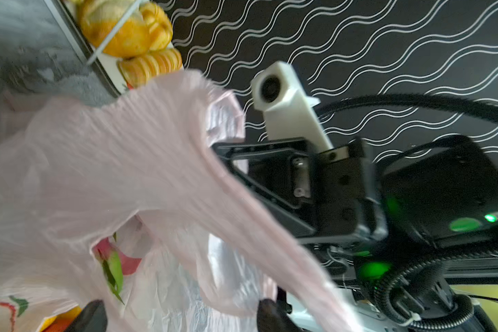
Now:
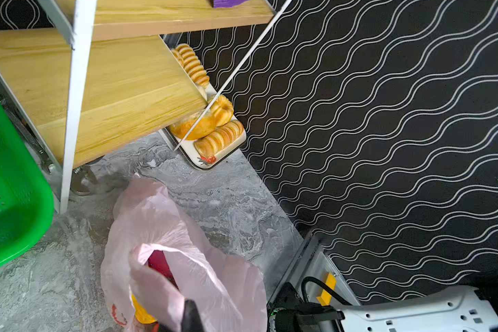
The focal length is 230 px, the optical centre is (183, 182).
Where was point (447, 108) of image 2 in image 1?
[395, 68]
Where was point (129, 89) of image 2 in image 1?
out of view
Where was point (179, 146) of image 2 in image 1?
[95, 59]
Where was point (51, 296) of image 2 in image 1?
out of view
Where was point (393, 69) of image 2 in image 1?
[360, 11]
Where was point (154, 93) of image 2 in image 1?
out of view
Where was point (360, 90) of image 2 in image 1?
[322, 32]
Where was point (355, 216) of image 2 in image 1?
hidden
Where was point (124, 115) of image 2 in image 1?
out of view
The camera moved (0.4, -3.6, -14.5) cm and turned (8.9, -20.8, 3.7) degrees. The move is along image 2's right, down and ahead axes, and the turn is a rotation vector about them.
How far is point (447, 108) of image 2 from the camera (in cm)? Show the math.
In image 1: (395, 68)
Lens distortion: small, but non-square pixels can throw off triangulation
Estimated depth ≈ 41.2 cm
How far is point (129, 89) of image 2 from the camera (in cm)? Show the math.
In image 1: out of view, so can't triangulate
Estimated depth ≈ 36.4 cm
